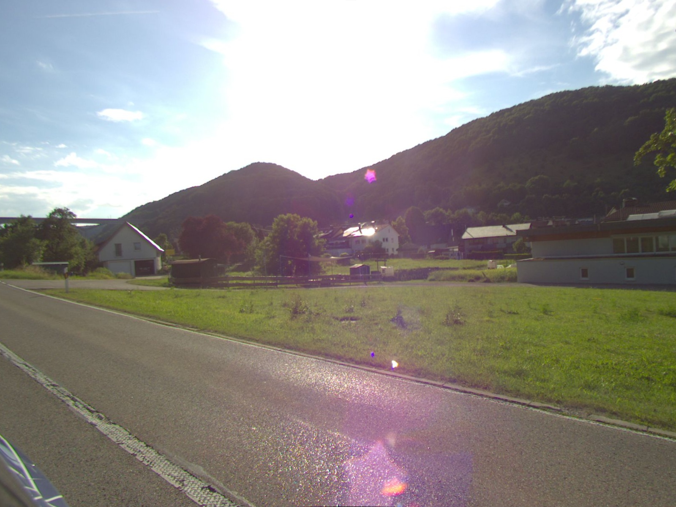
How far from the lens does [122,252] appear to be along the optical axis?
69340mm

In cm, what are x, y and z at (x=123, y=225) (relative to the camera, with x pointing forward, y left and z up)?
(6905, 3445, 438)

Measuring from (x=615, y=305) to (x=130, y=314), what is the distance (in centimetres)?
1759

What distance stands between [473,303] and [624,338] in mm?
9241

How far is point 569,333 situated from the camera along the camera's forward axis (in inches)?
371

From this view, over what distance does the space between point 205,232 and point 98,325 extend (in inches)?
2621

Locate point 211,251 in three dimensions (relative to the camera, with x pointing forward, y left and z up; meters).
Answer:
(72.23, 21.38, 0.32)

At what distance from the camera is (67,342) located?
774 cm

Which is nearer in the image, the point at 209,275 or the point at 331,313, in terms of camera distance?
the point at 331,313

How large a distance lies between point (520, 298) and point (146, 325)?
17.8 metres

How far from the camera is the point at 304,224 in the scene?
59.4 m

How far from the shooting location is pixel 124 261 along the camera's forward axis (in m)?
60.5

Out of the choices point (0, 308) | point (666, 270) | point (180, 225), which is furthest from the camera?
point (180, 225)

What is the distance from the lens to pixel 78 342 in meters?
7.57

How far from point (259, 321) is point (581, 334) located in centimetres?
790

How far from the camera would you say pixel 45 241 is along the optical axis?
53.5m

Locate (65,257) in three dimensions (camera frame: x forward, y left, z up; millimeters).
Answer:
(55083, 34677, -521)

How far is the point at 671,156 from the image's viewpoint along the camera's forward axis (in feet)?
25.9

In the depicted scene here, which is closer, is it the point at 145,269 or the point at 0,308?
the point at 0,308

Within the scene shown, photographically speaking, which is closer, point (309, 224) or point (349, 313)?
point (349, 313)

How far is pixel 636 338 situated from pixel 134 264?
6847 centimetres

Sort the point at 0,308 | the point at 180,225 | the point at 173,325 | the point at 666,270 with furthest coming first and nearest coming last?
the point at 180,225 > the point at 666,270 > the point at 0,308 > the point at 173,325

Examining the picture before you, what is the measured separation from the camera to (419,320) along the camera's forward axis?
11332mm
